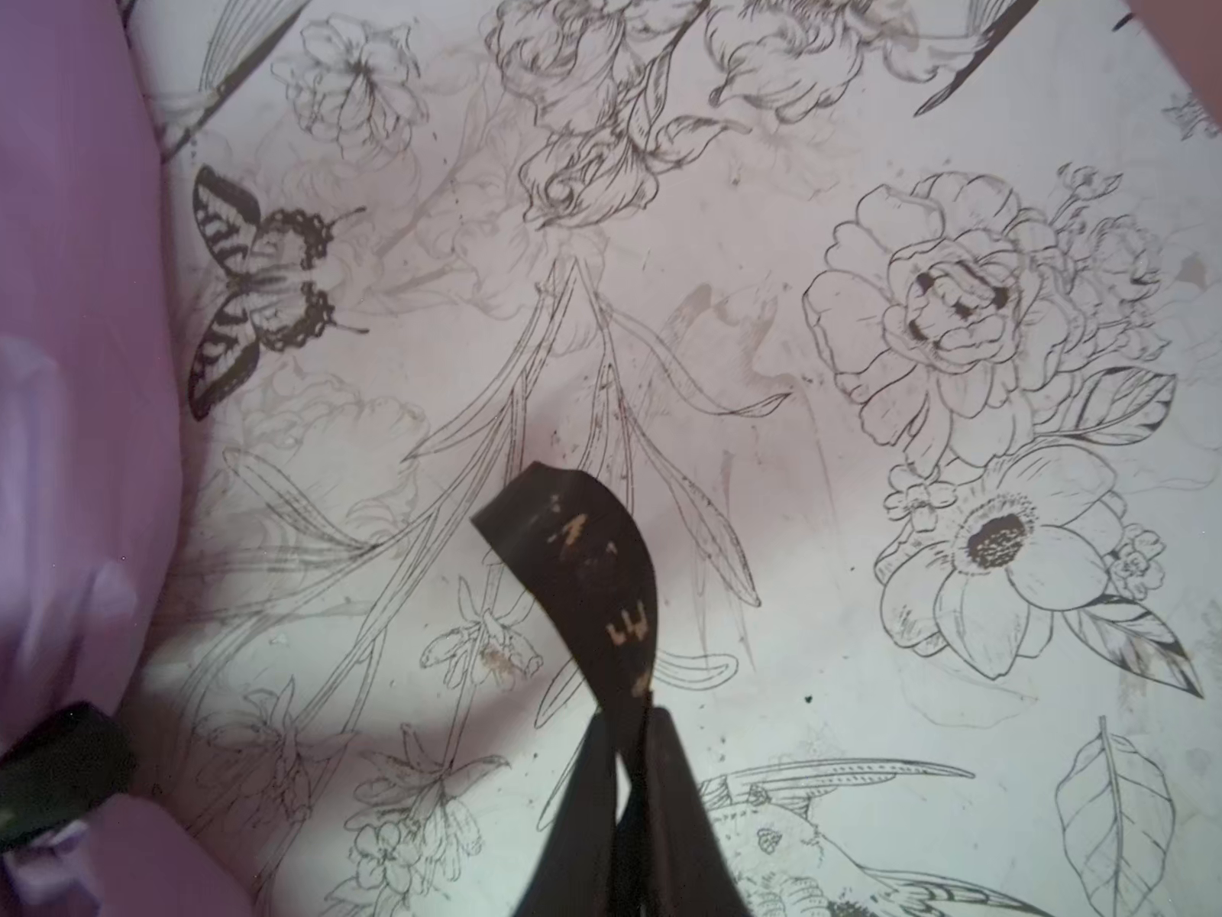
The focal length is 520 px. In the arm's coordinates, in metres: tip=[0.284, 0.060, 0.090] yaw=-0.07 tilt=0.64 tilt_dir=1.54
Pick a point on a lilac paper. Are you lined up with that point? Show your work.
Lilac paper: pixel (43, 409)
Going straight down, the gripper lands at: (628, 648)
Error right in the picture ~ -0.154 m
Error up in the picture ~ 0.066 m
Picture right, in the arm's axes = (cos(yaw), sin(yaw)) = (cos(-0.07), sin(-0.07)) = (0.998, -0.070)
Picture up, in the arm's axes = (-sin(yaw), cos(yaw)) = (0.070, 0.998)
Move = error right * picture right + error up * picture up = -0.154 * (0.998, -0.070) + 0.066 * (0.070, 0.998) = (-0.149, 0.077) m
New position = tip + move = (0.284, 0.060) + (-0.149, 0.077) = (0.135, 0.137) m
Length of the move = sqrt((-0.149)**2 + 0.077**2) = 0.168 m
Lined up (within 0.02 m)? 0.168 >= 0.02, so no
